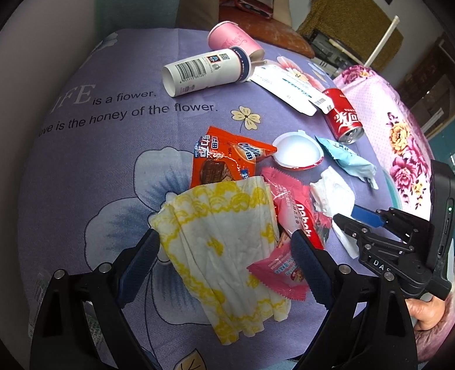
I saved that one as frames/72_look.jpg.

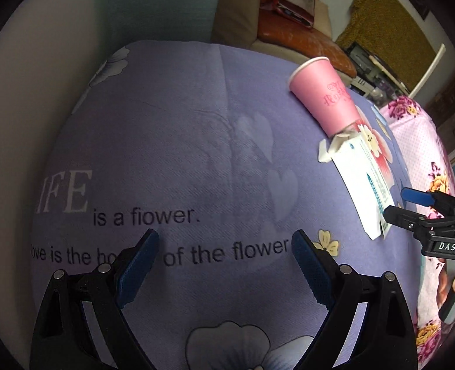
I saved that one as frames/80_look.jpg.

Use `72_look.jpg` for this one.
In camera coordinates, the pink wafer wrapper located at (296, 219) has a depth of 135 mm.
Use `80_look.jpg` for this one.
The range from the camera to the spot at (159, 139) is 148 mm.
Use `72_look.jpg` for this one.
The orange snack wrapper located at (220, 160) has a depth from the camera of 130 mm.
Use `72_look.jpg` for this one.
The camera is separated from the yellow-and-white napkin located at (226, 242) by 121 mm.
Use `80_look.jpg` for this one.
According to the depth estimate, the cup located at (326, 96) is 162 mm from the camera.
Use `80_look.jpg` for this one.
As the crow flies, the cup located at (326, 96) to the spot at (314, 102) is 18 mm.
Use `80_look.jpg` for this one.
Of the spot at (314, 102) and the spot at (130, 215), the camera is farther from the spot at (314, 102).
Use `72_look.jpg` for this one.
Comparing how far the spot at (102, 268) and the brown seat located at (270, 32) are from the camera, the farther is the brown seat located at (270, 32).
